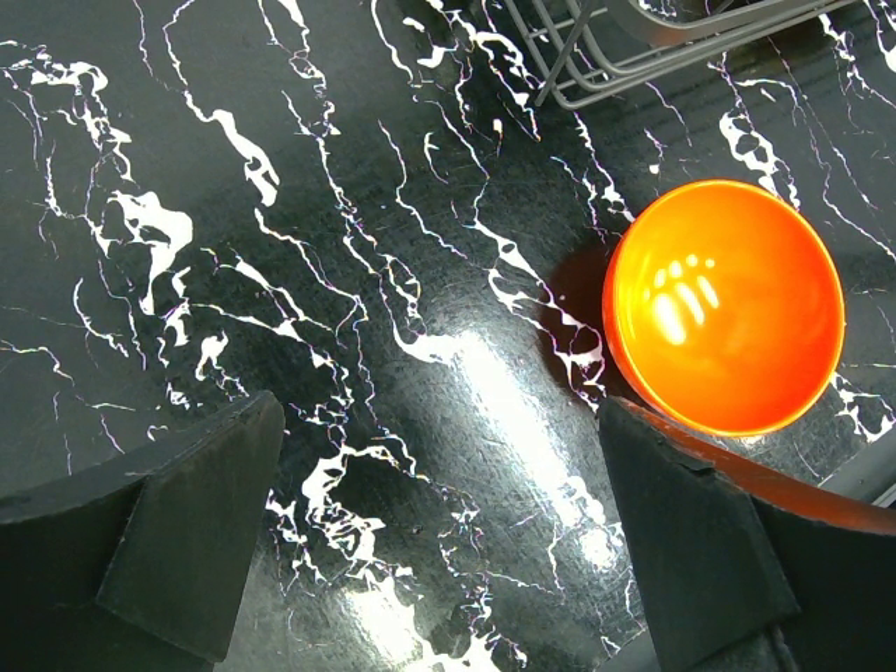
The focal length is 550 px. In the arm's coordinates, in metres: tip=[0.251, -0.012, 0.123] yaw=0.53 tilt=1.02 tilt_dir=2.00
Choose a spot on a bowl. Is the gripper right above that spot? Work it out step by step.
Bowl: pixel (725, 318)
Going straight down, the gripper lands at: (406, 415)
Error right in the picture ≈ 0.153 m
Error up in the picture ≈ 0.048 m
Picture right, in the arm's axes = (cos(yaw), sin(yaw)) = (cos(0.53), sin(0.53)) = (0.863, 0.506)
Picture up, in the arm's axes = (-sin(yaw), cos(yaw)) = (-0.506, 0.863)
Move = error right × picture right + error up × picture up = 0.153 × (0.863, 0.506) + 0.048 × (-0.506, 0.863) = (0.108, 0.119) m
Target = tip + move = (0.251, -0.012) + (0.108, 0.119) = (0.359, 0.107) m
Length of the move = √(0.108² + 0.119²) = 0.161 m
Lined up (within 0.02 m)? 0.161 ≥ 0.02, so no
